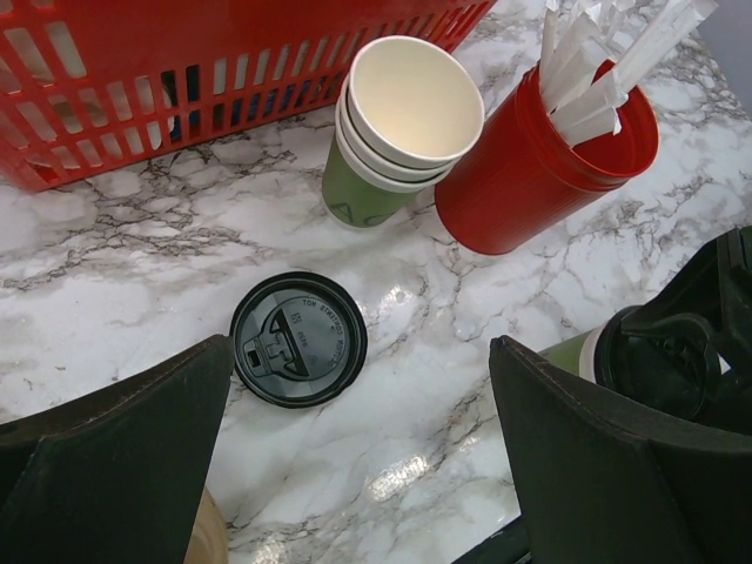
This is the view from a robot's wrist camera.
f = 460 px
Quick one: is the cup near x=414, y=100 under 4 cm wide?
no
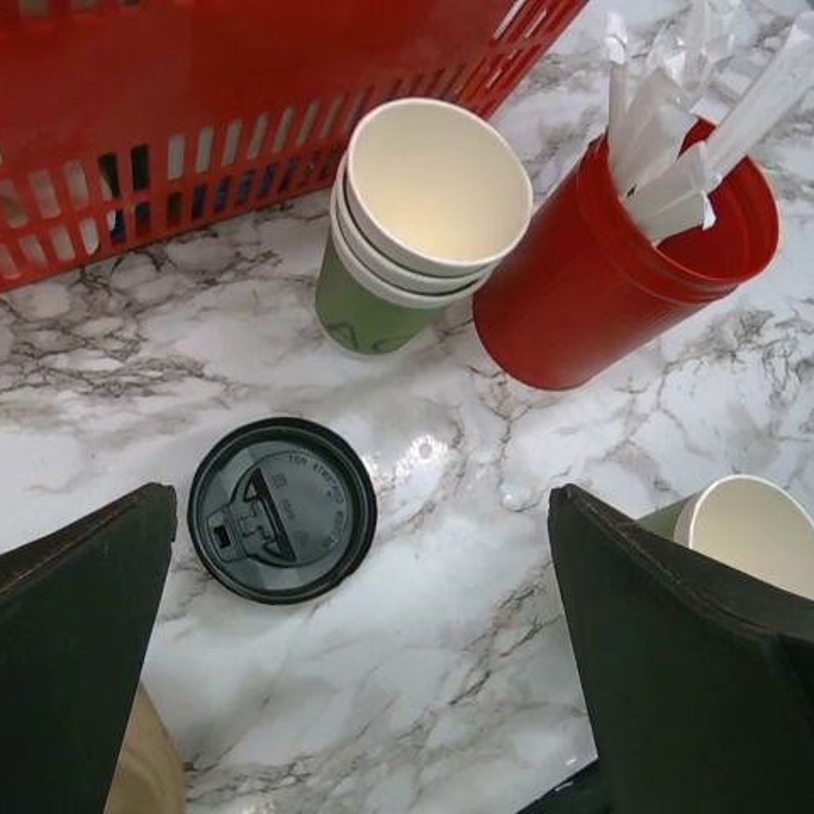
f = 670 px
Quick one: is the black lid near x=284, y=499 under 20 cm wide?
yes
